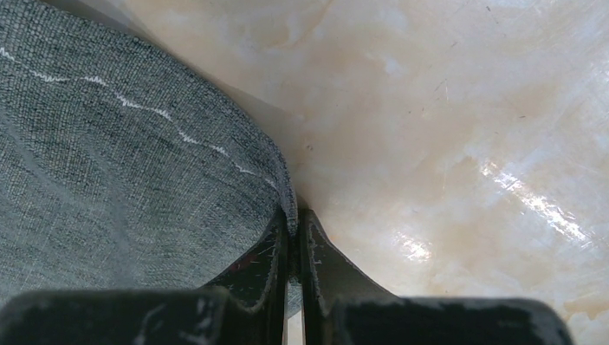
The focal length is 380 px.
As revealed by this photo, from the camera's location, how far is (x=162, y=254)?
166 mm

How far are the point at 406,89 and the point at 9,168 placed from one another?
14.8 centimetres

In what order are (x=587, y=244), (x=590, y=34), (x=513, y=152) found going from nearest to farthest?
(x=590, y=34)
(x=513, y=152)
(x=587, y=244)

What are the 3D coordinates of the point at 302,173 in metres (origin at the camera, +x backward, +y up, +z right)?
(-0.137, 0.000, -0.001)

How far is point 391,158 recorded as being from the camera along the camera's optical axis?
0.427 feet

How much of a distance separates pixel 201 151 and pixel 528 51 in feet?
0.35

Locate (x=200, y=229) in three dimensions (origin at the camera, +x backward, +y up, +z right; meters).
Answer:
(-0.155, -0.023, -0.043)

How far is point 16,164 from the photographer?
13.9 cm

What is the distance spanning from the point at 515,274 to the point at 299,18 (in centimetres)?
13.9

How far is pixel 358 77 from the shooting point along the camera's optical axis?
0.11 meters

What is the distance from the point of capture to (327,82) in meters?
0.12

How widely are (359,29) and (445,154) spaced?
0.173ft

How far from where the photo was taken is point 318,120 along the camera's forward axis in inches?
4.88

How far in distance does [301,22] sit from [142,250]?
120mm

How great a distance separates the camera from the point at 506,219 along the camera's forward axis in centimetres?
14.2

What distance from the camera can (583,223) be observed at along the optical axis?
0.14m

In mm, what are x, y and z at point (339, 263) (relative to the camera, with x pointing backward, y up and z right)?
(-91, -22, 8)

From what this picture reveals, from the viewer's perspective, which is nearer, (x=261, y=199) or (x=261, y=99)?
(x=261, y=99)

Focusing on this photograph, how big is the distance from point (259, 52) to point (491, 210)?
0.10 meters

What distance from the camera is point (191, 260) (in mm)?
168

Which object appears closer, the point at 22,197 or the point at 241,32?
the point at 241,32

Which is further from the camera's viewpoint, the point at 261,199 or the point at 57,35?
the point at 261,199

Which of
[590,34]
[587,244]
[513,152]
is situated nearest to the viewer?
[590,34]
